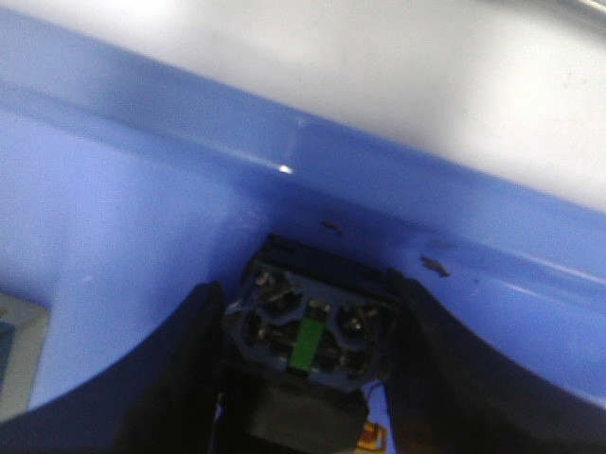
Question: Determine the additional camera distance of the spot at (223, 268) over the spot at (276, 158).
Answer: 3.3 cm

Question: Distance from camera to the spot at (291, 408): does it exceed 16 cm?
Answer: No

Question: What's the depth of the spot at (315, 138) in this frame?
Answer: 9.3 cm

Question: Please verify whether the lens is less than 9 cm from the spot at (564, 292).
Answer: No

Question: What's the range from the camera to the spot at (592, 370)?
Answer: 12.7 cm

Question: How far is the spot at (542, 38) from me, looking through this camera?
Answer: 11.9 cm

